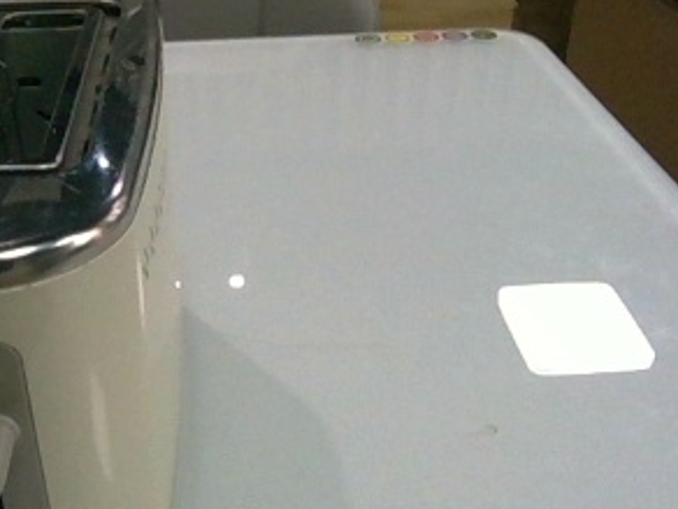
The surface at (33,31) is more remote from the camera than the surface at (128,452) by 3.8 in.
The z-distance from the camera to the surface at (17,463) is 10.8 in.
In this photo, of the surface at (56,300) and the surface at (22,68), the more distant one is the surface at (22,68).
